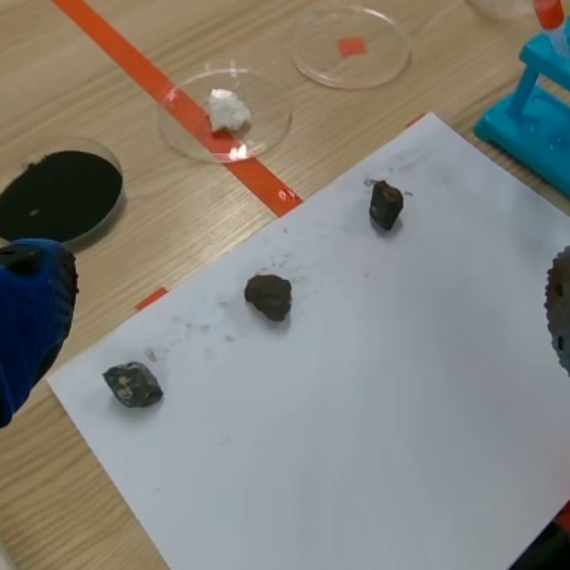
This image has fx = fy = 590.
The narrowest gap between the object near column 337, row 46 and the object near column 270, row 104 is 2.6 cm.
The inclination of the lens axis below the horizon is 60 deg.
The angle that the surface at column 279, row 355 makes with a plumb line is 90 deg.
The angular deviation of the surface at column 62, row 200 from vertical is 88 deg.
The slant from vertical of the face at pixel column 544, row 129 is 88 deg.
